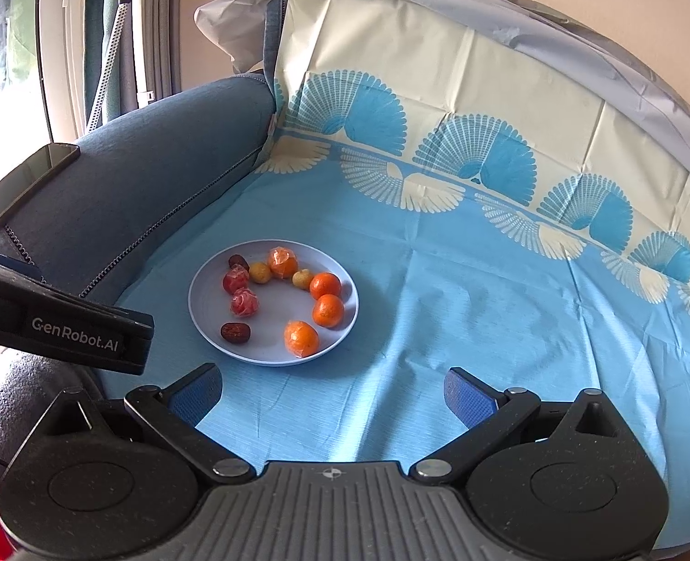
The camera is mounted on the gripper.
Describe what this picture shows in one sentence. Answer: A black gripper faces a pale round plate of small orange, red, brown and yellowish fruit-like items on a blue patterned cover, with a dark blue padded armrest to the left.
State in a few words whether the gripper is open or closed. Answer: Open
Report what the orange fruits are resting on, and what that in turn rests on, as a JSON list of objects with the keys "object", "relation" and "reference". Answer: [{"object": "orange fruits", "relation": "on", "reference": "plate"}, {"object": "plate", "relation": "on", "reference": "blue cover"}]
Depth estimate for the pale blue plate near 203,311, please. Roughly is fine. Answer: 360mm.
